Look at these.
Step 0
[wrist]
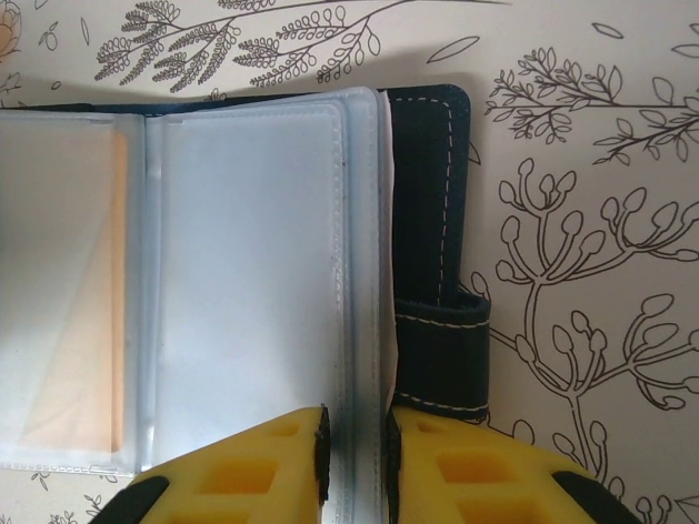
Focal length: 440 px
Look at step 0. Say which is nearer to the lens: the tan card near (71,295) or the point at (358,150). point at (358,150)
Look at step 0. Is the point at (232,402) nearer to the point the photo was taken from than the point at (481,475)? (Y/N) N
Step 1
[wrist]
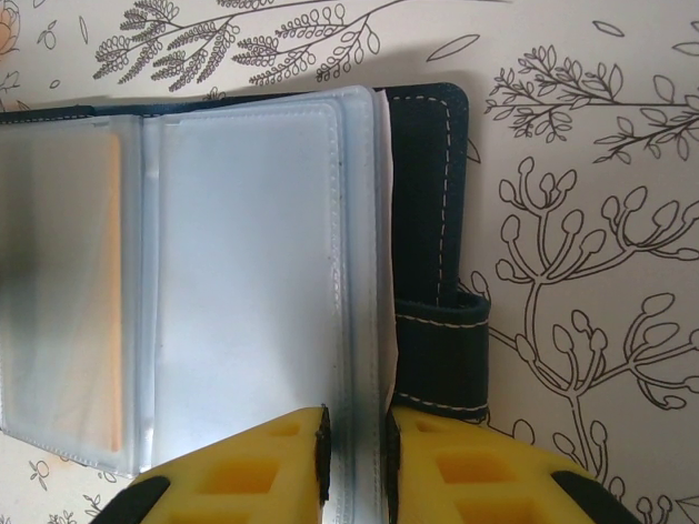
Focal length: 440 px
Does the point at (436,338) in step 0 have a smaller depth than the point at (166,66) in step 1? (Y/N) Y
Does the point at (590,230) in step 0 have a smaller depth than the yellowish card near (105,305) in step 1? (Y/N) Y
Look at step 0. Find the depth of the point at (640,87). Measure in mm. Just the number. 78
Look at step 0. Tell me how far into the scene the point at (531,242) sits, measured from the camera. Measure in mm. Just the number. 86
